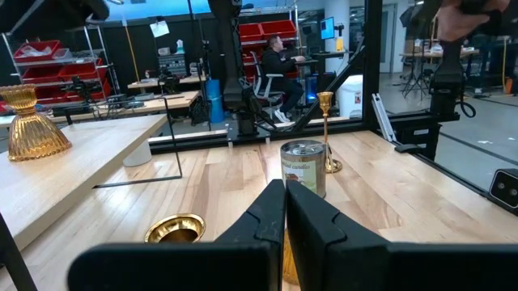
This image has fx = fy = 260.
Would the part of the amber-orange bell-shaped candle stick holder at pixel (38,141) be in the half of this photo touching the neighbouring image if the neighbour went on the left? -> yes
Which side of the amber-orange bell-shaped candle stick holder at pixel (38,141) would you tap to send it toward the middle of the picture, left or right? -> left
